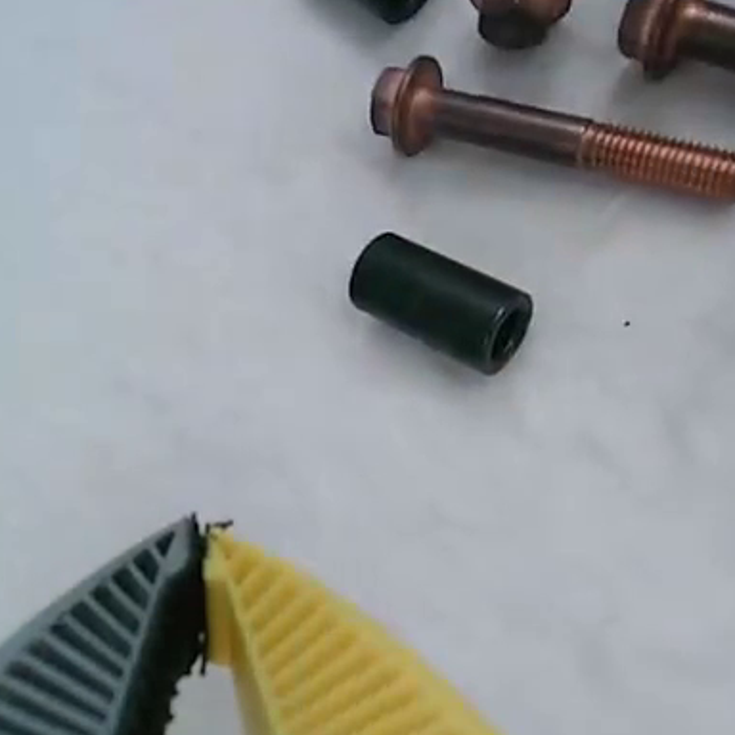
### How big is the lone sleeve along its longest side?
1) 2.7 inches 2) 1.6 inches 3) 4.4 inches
2)

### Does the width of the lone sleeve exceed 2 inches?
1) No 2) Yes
1)

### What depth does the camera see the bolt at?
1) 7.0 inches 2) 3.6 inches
1)

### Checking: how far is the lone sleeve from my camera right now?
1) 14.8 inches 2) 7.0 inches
2)

